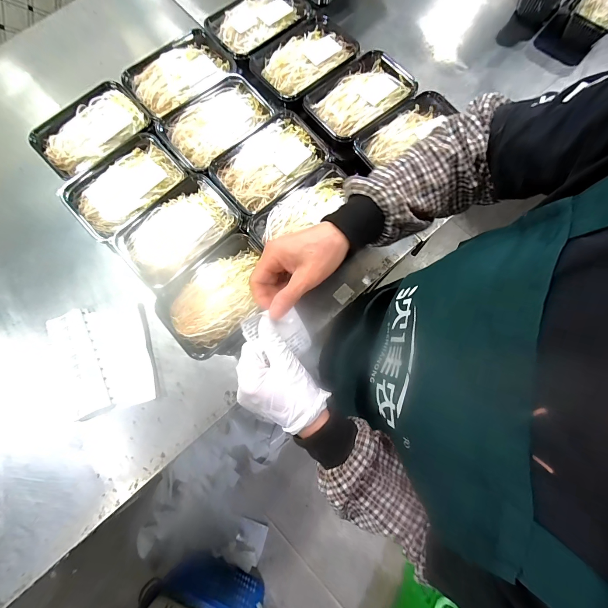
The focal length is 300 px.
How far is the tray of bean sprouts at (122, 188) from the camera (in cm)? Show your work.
Opposite edges: (78, 219), (165, 148)
True size ≈ 18.6 cm
Size in pixels = √((165 − 78)² + (219 − 148)²) = 112 px
Distance = focal length × true size / size in pixels = 300 × 18.6 / 112 = 49.8 cm
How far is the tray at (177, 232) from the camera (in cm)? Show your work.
Opposite edges: (132, 269), (222, 195)
True size ≈ 18.5 cm
Size in pixels = √((222 − 132)² + (269 − 195)²) = 117 px
Distance = focal length × true size / size in pixels = 300 × 18.5 / 117 = 47.4 cm
